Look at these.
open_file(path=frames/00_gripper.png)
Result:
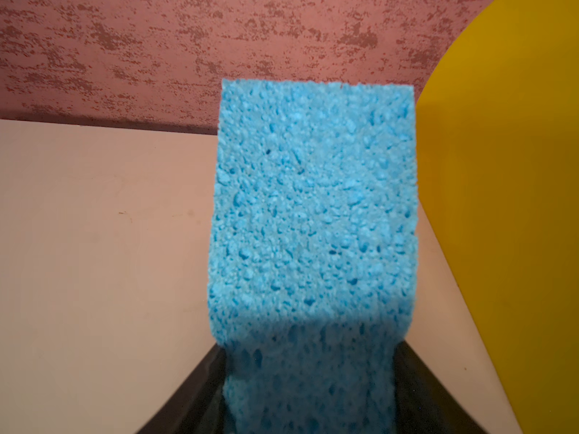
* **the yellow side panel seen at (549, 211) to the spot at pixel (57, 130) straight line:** 32.2 centimetres
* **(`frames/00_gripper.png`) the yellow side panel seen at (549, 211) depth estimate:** 9.1 centimetres
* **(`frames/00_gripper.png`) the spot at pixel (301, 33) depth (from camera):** 26.2 centimetres
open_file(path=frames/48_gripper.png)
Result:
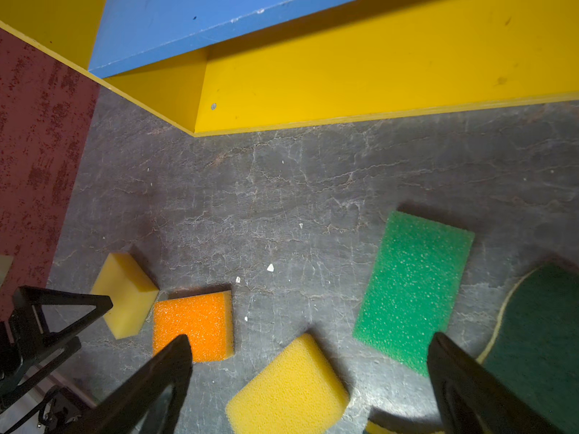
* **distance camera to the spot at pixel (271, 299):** 28.2 centimetres
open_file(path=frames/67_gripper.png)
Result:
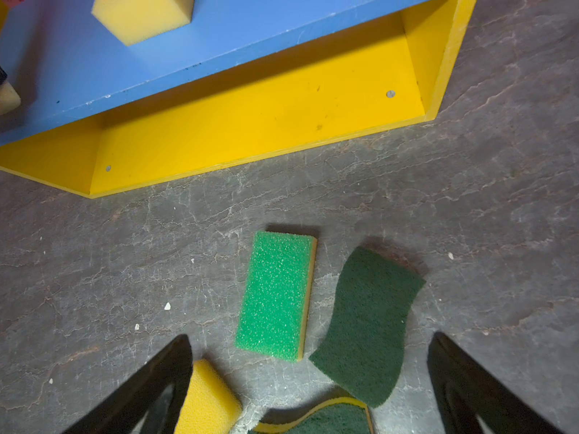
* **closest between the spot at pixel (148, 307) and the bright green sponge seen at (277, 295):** the bright green sponge seen at (277, 295)
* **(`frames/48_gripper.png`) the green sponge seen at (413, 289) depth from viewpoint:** 19.8 centimetres
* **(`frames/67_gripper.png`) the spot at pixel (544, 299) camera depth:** 19.3 centimetres
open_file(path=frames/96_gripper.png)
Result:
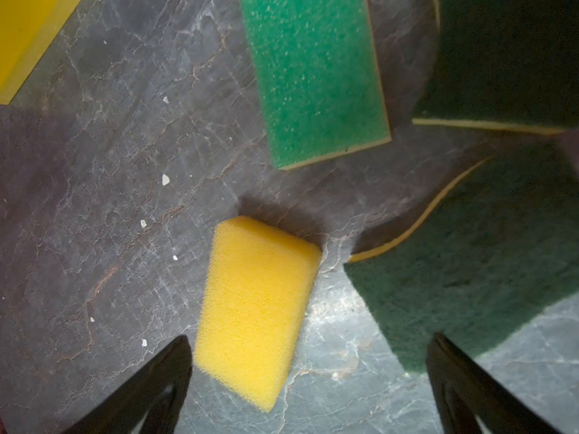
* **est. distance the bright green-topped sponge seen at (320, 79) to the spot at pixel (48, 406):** 51.8 centimetres
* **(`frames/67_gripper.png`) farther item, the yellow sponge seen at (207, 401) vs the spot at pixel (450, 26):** the yellow sponge seen at (207, 401)
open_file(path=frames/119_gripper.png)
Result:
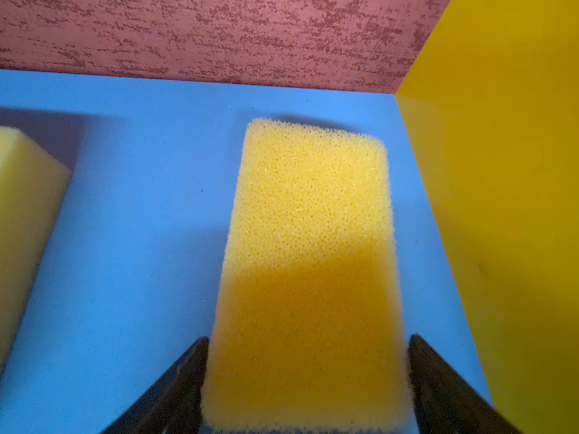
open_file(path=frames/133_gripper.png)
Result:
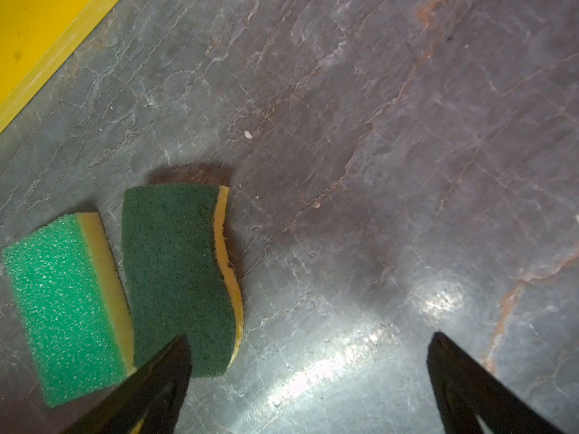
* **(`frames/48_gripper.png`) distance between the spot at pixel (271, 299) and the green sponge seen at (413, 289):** 15.3 centimetres
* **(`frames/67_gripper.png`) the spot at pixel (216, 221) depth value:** 32.4 centimetres
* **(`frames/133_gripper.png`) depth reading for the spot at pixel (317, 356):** 15.8 centimetres
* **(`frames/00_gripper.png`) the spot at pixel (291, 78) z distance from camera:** 29.7 centimetres
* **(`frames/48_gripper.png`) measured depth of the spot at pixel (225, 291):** 30.0 centimetres
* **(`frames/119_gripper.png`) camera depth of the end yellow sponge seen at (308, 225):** 9.6 centimetres
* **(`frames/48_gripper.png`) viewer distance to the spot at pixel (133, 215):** 43.0 centimetres
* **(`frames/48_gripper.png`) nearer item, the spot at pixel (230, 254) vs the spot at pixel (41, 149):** the spot at pixel (230, 254)
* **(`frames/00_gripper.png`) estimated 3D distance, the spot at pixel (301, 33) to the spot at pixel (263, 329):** 28.7 centimetres
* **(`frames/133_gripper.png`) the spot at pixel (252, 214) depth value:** 16.7 centimetres
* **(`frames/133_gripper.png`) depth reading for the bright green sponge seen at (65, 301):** 18.3 centimetres
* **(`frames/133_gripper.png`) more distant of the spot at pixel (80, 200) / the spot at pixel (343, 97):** the spot at pixel (80, 200)
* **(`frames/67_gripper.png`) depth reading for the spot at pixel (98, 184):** 40.1 centimetres
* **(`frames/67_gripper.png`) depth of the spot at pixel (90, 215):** 40.7 centimetres
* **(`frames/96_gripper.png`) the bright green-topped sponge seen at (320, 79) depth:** 12.8 centimetres
